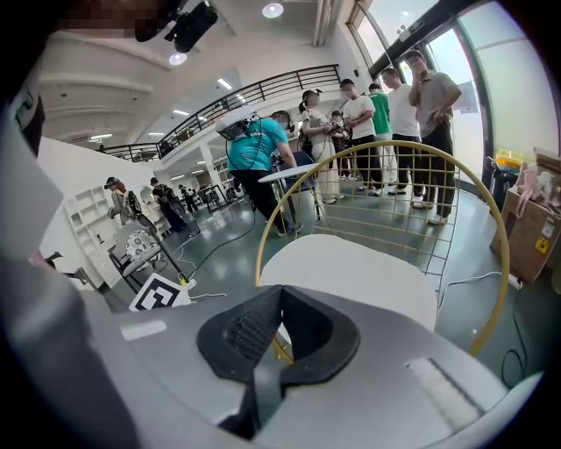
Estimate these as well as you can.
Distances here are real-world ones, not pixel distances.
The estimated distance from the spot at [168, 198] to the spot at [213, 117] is 3313 mm.
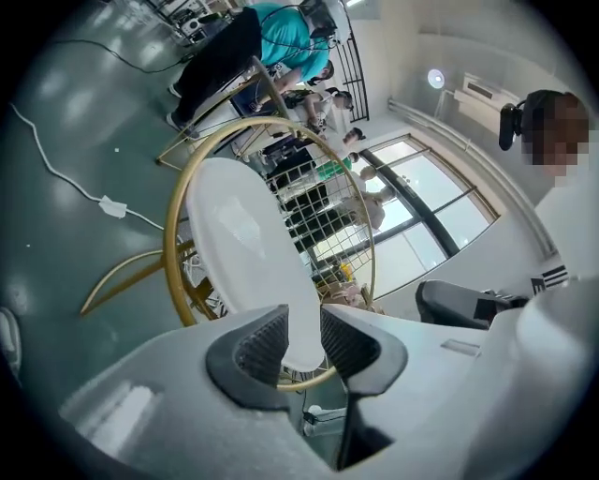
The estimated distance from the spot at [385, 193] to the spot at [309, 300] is 1653 mm.
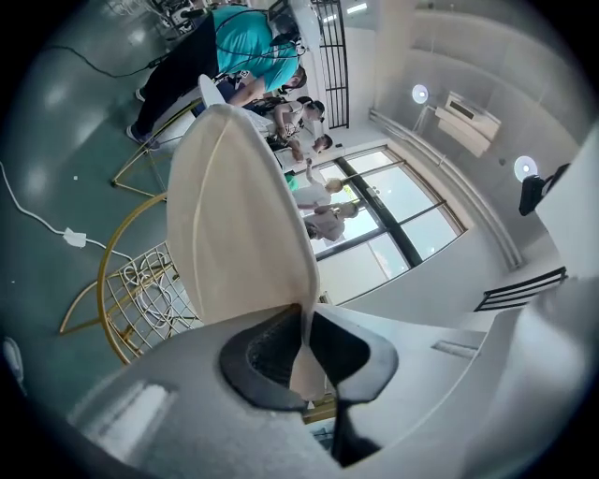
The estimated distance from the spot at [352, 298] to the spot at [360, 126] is 5398 mm.
